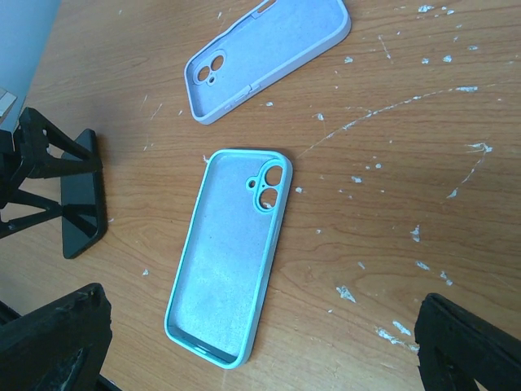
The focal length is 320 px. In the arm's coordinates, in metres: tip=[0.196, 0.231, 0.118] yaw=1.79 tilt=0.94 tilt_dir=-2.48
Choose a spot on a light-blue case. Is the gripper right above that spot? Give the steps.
Light-blue case: pixel (220, 288)
Going straight down, the gripper lands at: (362, 302)
Gap right in the picture: about -0.101 m
Gap up in the picture: about 0.010 m
Picture right, in the arm's axes = (cos(yaw), sin(yaw)) = (cos(1.79), sin(1.79)) = (-0.217, 0.976)
Picture up, in the arm's axes = (-sin(yaw), cos(yaw)) = (-0.976, -0.217)
Move = gap right * picture right + gap up * picture up = -0.101 * (-0.217, 0.976) + 0.010 * (-0.976, -0.217) = (0.012, -0.101) m
Target = tip + move = (0.196, 0.231) + (0.012, -0.101) = (0.208, 0.130) m
Length of the move = sqrt(0.012^2 + (-0.101)^2) = 0.102 m
Lined up (within 0.02 m)? 0.102 >= 0.02, so no
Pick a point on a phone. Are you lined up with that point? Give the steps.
Phone: pixel (281, 34)
Going straight down, the gripper lands at: (362, 302)
Gap right in the picture: about -0.041 m
Gap up in the picture: about 0.211 m
Picture right, in the arm's axes = (cos(yaw), sin(yaw)) = (cos(1.79), sin(1.79)) = (-0.217, 0.976)
Picture up, in the arm's axes = (-sin(yaw), cos(yaw)) = (-0.976, -0.217)
Move = gap right * picture right + gap up * picture up = -0.041 * (-0.217, 0.976) + 0.211 * (-0.976, -0.217) = (-0.197, -0.086) m
Target = tip + move = (0.196, 0.231) + (-0.197, -0.086) = (-0.001, 0.145) m
Length of the move = sqrt((-0.197)^2 + (-0.086)^2) = 0.215 m
Lined up (within 0.02 m)? 0.215 >= 0.02, so no
